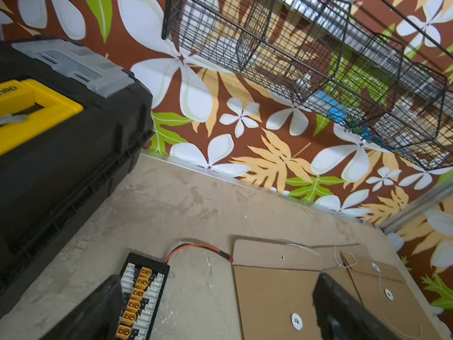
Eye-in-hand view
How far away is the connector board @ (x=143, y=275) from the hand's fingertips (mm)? 258 millimeters
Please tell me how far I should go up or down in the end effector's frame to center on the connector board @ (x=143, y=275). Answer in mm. down: 181 millimeters
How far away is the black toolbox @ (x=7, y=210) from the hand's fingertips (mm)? 183 millimeters
